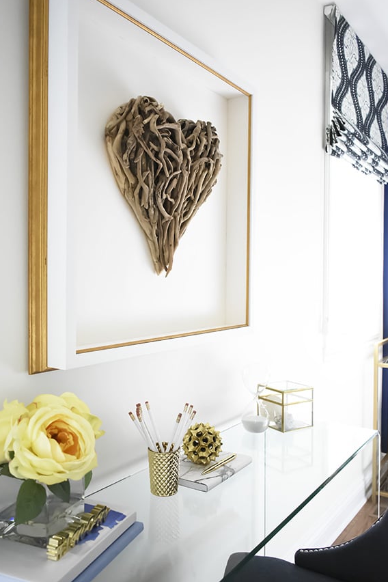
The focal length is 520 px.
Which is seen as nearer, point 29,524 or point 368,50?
point 29,524

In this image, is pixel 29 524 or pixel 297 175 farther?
pixel 297 175

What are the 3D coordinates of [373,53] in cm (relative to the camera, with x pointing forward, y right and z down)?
(293, 101, -134)

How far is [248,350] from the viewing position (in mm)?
1788

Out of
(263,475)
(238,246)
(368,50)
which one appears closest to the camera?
(263,475)

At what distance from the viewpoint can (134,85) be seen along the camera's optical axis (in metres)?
1.20

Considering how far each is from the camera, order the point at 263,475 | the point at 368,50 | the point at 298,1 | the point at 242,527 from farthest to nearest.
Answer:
the point at 368,50
the point at 298,1
the point at 263,475
the point at 242,527

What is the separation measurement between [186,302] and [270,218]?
2.13 feet

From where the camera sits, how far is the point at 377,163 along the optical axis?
2985 millimetres

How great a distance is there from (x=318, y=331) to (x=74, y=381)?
4.88ft

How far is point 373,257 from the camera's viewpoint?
3.26m

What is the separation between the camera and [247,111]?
1545mm

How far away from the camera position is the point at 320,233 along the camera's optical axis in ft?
7.78

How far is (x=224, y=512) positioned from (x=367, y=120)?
8.02 ft

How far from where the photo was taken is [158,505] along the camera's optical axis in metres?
1.07

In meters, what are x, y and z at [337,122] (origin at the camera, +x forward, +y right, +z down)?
(2.42, 0.67, -0.78)

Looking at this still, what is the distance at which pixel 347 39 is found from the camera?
8.25 ft

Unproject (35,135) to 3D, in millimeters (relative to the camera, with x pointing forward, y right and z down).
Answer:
(956, -292, -285)

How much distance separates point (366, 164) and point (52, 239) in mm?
2327

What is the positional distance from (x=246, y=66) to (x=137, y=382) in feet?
3.66

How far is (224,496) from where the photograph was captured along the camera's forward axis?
115 cm

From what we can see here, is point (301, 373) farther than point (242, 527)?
Yes

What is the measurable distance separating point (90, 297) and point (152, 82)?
21.7 inches
